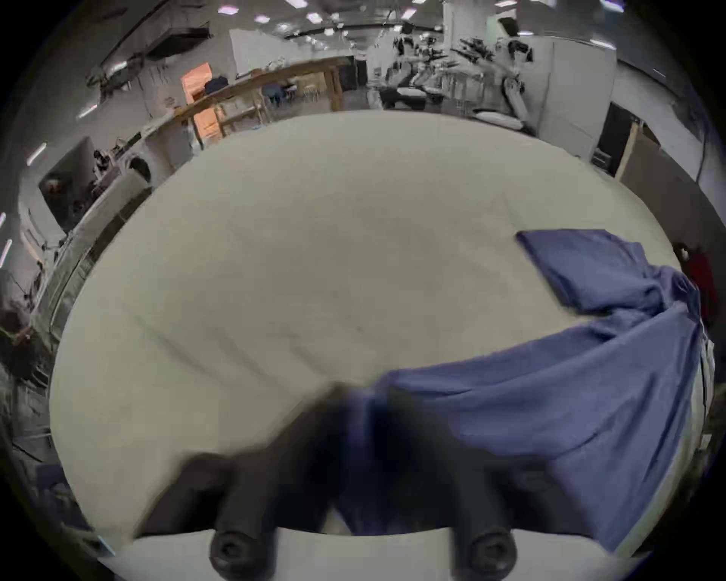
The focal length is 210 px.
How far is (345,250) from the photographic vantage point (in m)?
0.180

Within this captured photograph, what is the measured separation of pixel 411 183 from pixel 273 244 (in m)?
0.174

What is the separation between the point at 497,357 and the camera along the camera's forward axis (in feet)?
0.308

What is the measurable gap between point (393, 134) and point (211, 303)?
0.459m

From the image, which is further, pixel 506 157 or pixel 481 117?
pixel 481 117

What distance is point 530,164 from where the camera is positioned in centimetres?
28.0

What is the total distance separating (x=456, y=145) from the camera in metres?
0.322

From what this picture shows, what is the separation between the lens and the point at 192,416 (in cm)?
10.9

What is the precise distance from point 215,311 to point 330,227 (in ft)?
0.437

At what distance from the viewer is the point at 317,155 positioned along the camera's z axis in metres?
0.337

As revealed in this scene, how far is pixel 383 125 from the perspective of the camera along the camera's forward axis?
0.445 m

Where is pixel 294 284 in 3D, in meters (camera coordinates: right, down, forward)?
(-0.055, -0.006, 0.166)

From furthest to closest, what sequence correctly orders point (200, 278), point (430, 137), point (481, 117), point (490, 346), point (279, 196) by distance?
point (481, 117), point (430, 137), point (279, 196), point (200, 278), point (490, 346)

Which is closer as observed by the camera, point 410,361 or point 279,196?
point 410,361

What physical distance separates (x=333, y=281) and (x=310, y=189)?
0.163 meters

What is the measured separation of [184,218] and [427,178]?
1.398 ft

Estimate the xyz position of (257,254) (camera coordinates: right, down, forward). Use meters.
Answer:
(-0.104, -0.036, 0.193)

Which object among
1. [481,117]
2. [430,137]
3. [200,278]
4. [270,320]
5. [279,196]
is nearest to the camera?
[270,320]

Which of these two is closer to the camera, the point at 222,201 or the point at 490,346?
the point at 490,346

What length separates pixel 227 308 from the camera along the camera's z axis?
6.33 inches

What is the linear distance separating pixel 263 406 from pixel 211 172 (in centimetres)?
66.1

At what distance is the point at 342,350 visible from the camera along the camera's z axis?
13.1 cm

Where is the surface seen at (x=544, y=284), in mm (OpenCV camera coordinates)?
(150, -6, 137)
